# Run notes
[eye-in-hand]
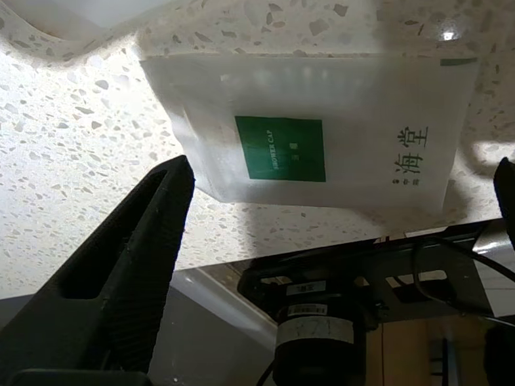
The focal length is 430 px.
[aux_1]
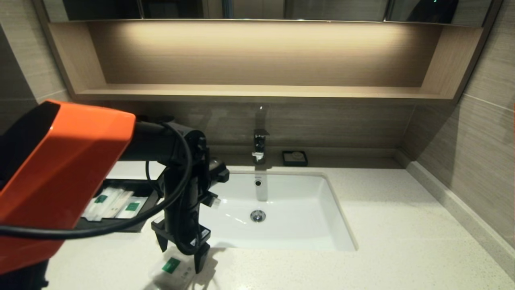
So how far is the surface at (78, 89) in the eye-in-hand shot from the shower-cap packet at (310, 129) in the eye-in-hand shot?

8 centimetres

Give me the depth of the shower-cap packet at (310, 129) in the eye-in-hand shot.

14 centimetres

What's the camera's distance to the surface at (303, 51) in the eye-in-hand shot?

13 centimetres

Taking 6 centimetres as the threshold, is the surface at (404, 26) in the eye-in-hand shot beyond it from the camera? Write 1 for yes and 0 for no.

1

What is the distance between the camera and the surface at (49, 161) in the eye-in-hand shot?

19 centimetres

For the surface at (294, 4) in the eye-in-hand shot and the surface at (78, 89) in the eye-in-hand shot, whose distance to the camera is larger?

The surface at (78, 89) in the eye-in-hand shot

